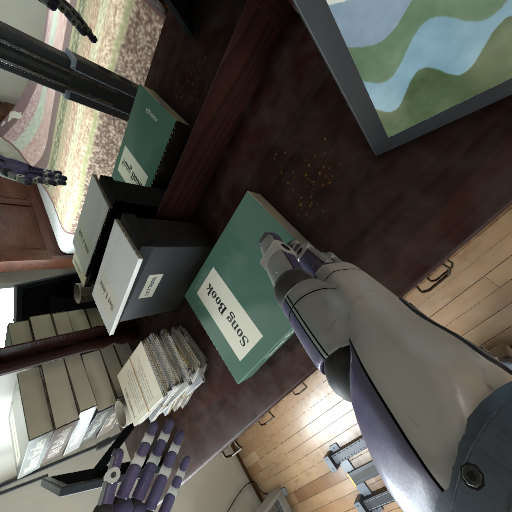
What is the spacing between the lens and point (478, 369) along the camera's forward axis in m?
0.06

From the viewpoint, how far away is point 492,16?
20.9 centimetres

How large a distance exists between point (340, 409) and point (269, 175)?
131.7 cm

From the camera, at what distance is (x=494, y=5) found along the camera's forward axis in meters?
0.20

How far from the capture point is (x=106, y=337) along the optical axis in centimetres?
72.0

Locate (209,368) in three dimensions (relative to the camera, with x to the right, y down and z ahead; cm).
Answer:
(-10.7, 25.9, 58.4)

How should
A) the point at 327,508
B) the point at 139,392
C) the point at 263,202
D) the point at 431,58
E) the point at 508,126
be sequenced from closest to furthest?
the point at 431,58
the point at 508,126
the point at 263,202
the point at 139,392
the point at 327,508

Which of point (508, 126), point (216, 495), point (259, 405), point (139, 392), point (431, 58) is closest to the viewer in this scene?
point (431, 58)

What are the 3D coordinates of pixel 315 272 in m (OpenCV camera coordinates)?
(0.035, 0.010, 0.148)

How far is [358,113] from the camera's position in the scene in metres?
0.29

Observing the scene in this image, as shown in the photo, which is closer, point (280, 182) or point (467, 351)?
point (467, 351)

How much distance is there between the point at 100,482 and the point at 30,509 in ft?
3.52

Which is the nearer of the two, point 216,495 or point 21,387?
point 21,387

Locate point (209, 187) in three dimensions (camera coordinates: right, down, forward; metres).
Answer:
(-0.104, -0.153, 0.567)

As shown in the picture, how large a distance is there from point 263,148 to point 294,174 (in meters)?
0.09

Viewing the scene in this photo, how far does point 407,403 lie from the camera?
6.3 cm

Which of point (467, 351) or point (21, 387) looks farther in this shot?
point (21, 387)

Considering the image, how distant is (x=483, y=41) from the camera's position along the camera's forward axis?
0.734 ft

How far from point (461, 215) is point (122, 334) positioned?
82.6cm

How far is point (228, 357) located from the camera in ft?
1.60

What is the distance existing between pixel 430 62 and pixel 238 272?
36.7cm

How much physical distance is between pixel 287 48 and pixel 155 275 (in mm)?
475

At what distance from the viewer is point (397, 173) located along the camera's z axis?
334 mm
